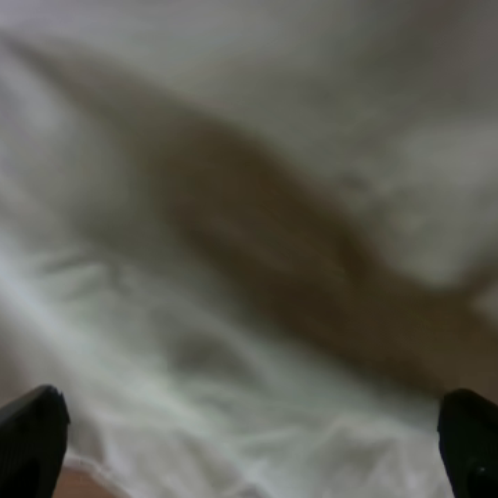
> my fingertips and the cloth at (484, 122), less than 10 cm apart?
yes
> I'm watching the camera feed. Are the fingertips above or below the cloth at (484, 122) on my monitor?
below
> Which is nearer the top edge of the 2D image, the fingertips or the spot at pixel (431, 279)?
the spot at pixel (431, 279)
